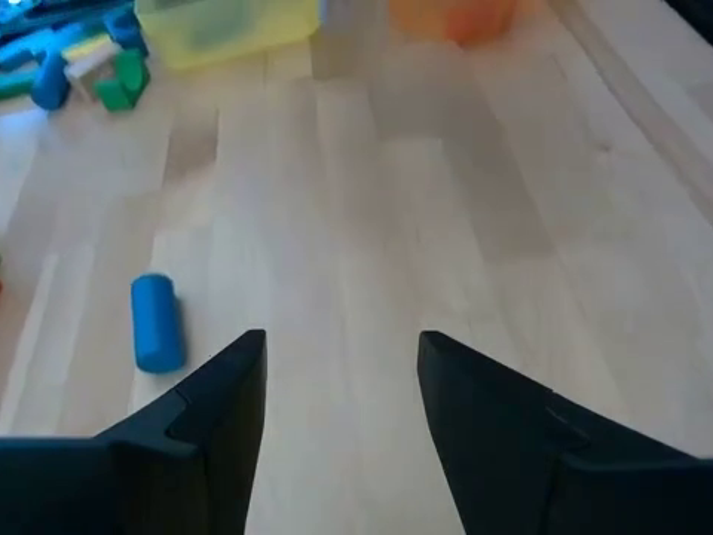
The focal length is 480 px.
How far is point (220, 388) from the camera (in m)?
0.075
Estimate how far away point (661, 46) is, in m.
0.400
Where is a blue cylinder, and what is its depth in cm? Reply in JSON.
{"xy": [155, 312], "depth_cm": 30.5}
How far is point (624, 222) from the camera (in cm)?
31.2
